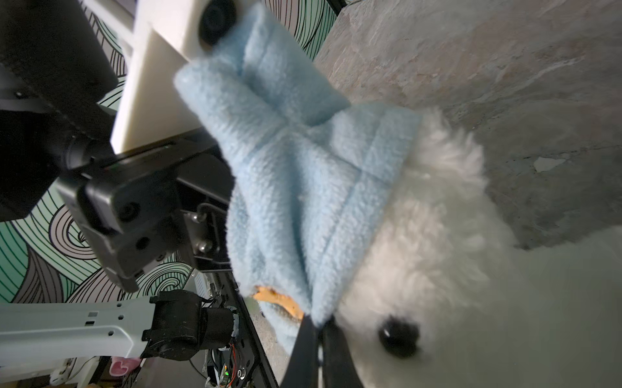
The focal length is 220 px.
object width the eye (m): 0.012
